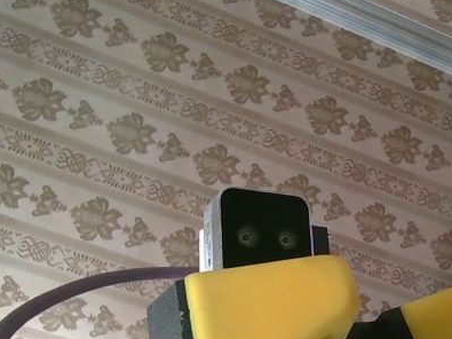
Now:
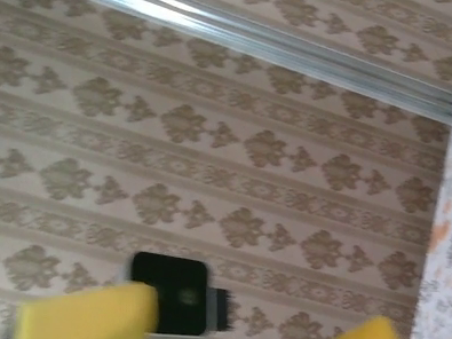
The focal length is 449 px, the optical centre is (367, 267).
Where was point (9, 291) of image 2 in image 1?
[74, 240]
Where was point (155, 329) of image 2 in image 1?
hidden
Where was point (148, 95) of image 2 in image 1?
[213, 53]
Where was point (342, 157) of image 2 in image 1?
[403, 129]
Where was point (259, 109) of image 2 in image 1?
[323, 74]
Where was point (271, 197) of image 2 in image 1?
[329, 165]
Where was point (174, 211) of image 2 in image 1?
[233, 173]
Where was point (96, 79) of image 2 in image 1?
[165, 34]
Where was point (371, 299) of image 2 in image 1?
[421, 277]
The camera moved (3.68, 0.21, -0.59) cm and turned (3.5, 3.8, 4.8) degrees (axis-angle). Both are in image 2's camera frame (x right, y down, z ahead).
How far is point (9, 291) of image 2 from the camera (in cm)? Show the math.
Match in image 1: (74, 240)
Lens distortion: too large to triangulate
Depth ≈ 64.0 cm
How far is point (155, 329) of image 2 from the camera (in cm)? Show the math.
Match in image 1: hidden, so can't triangulate
Depth ≈ 20.8 cm
